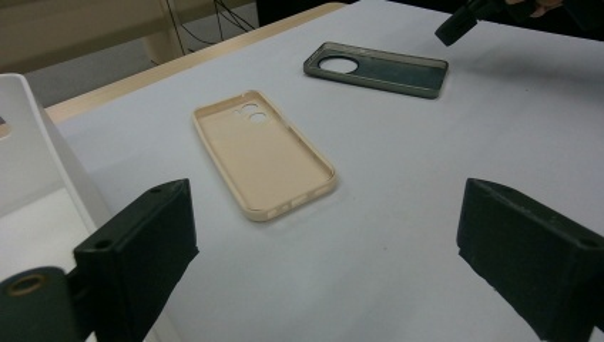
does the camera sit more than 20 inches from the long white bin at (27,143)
no
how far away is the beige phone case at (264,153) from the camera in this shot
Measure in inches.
11 inches
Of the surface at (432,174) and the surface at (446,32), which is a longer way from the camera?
the surface at (446,32)
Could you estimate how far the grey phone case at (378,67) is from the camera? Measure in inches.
15 inches
